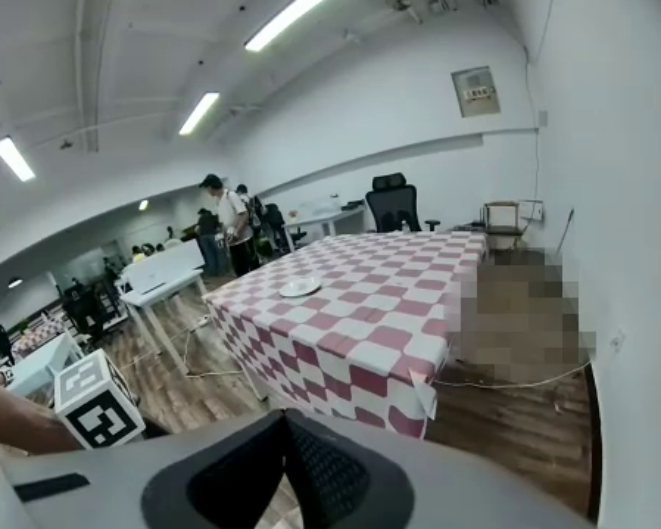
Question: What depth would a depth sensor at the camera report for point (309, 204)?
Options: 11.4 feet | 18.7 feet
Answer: 11.4 feet

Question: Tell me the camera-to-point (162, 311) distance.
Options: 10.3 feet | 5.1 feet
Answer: 10.3 feet

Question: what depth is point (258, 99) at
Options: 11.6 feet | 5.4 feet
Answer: 11.6 feet

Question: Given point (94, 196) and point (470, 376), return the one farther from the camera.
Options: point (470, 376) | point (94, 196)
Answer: point (94, 196)

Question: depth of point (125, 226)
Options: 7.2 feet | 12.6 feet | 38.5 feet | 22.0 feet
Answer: 12.6 feet

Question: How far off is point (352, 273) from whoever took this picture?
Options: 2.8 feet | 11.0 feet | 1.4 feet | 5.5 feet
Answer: 2.8 feet

